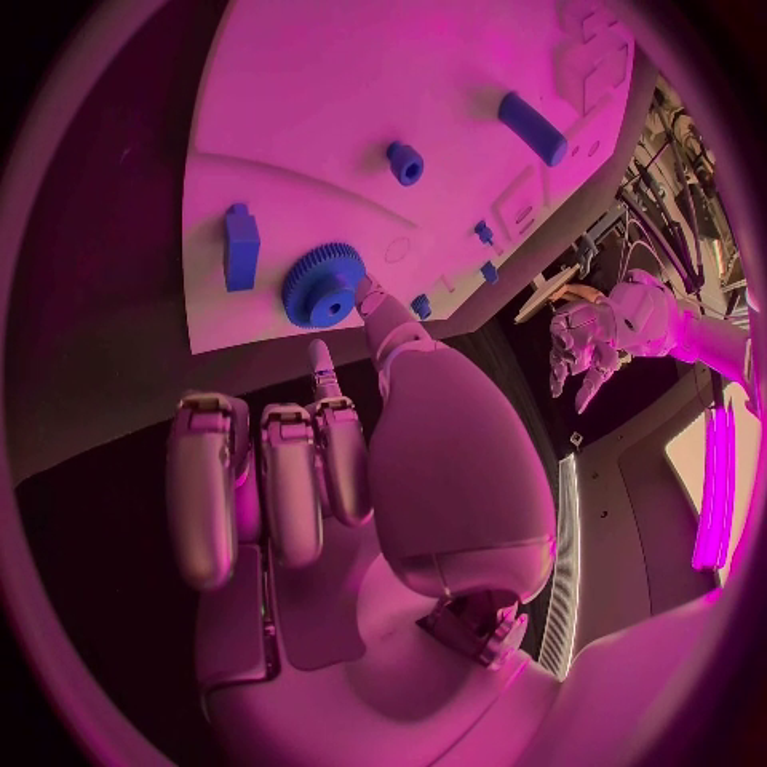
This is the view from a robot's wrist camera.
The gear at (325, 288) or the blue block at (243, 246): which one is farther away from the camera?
the gear
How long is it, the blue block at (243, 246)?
approximately 3.2 cm
